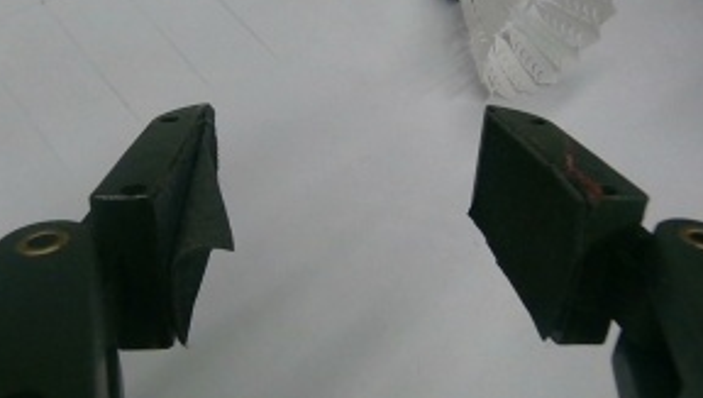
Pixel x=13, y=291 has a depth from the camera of 6.3cm.
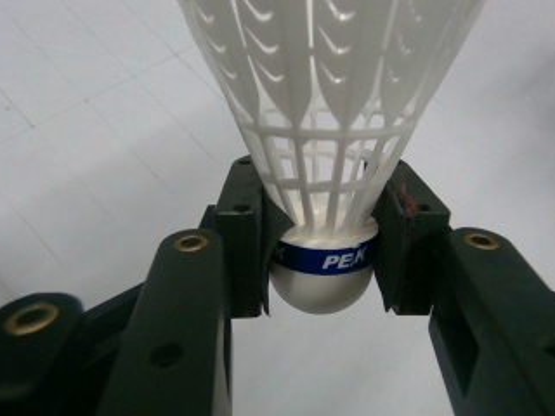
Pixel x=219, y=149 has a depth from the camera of 21.2cm.
